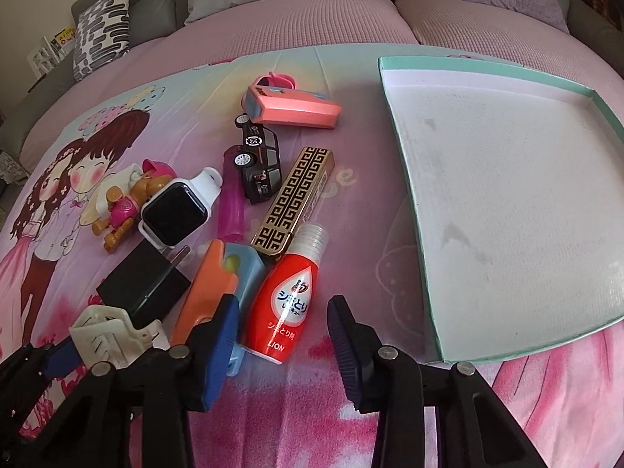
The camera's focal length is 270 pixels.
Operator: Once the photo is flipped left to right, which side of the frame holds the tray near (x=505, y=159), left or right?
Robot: left
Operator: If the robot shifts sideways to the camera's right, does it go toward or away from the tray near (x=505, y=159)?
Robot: toward
